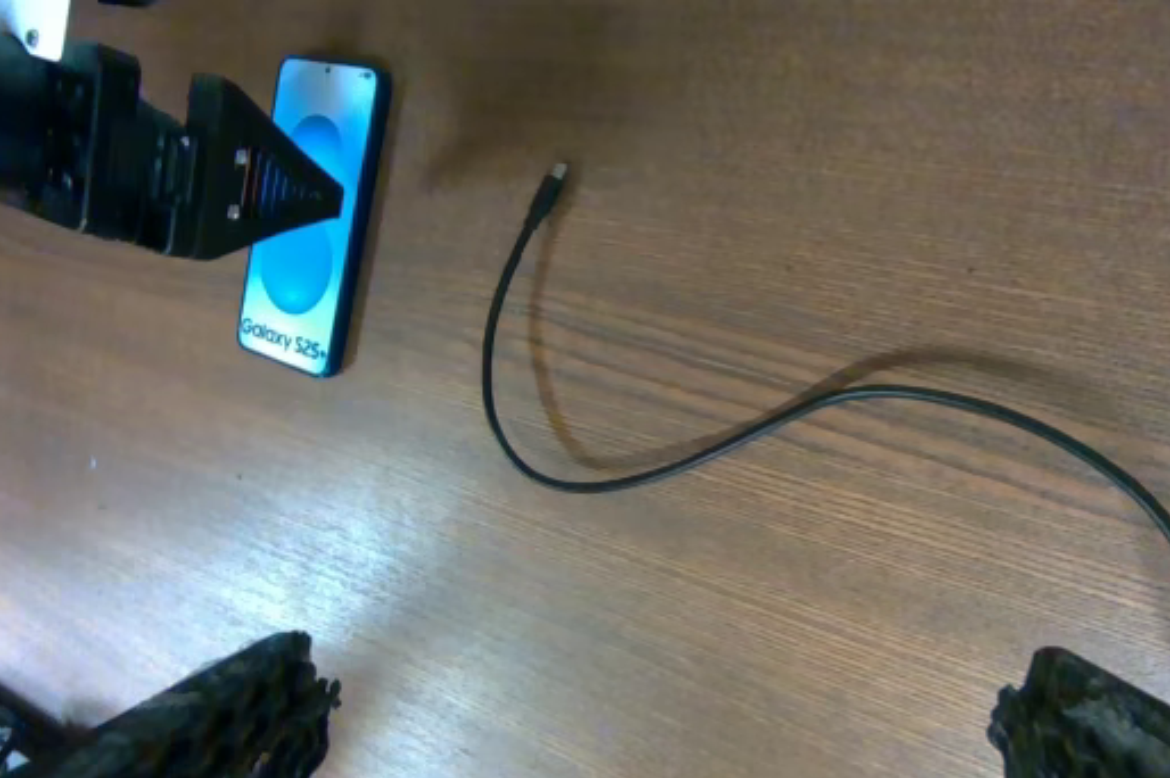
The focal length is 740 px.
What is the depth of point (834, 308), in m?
0.284
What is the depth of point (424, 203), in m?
0.362
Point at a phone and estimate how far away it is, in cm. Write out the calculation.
Position in the image: (333, 94)
Opposite edges: (288, 364), (338, 61)
Apparent size = √((338 - 288)² + (364 - 61)²) = 307 px
Physical size ≈ 15.8 cm
Distance = focal length × physical size / apparent size = 740 × 15.8 / 307 = 38.1 cm
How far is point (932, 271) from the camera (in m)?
0.270
